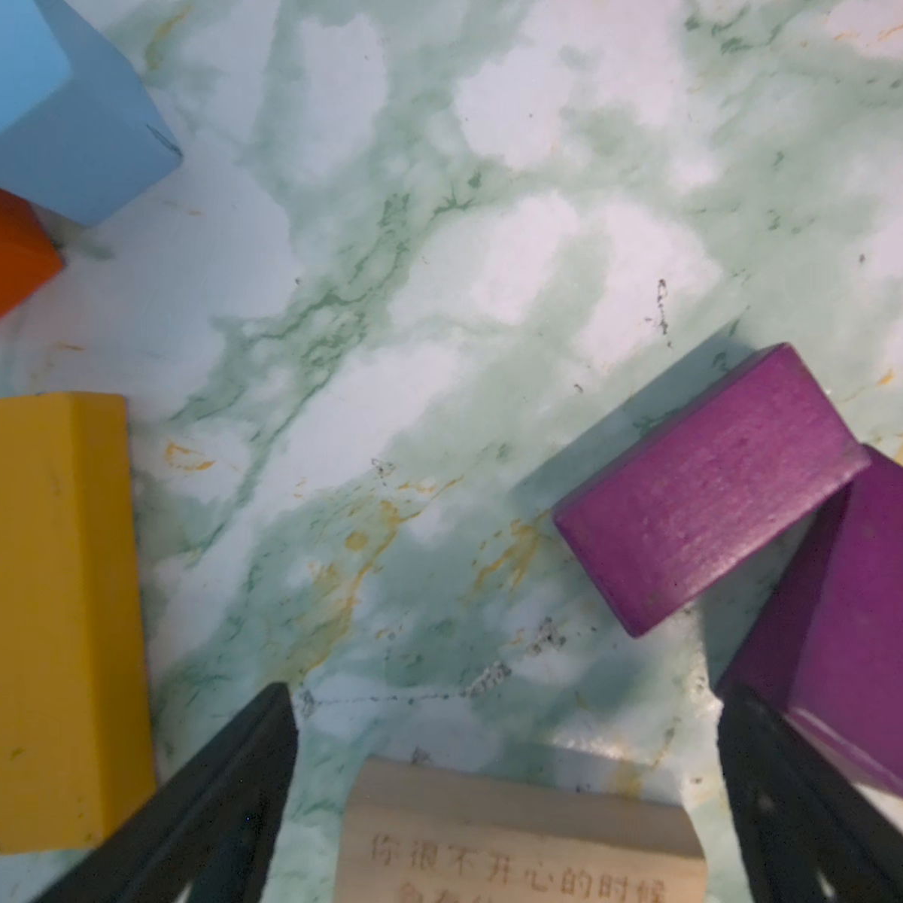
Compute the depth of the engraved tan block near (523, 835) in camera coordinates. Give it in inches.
The estimated depth of the engraved tan block near (523, 835) from the camera is 4.1 inches.
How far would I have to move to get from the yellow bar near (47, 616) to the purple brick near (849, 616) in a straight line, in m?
As the crow flies, the yellow bar near (47, 616) to the purple brick near (849, 616) is 0.165 metres.
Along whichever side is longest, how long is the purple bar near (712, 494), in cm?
Measured end to end, the purple bar near (712, 494) is approximately 5.8 centimetres.
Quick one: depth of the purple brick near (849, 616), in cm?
In camera coordinates, the purple brick near (849, 616) has a depth of 10.0 centimetres.
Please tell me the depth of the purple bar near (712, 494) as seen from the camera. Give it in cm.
Measured from the camera, the purple bar near (712, 494) is 10.3 centimetres away.
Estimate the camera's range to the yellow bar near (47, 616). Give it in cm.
Along the camera's viewing axis, the yellow bar near (47, 616) is 10.7 centimetres out.
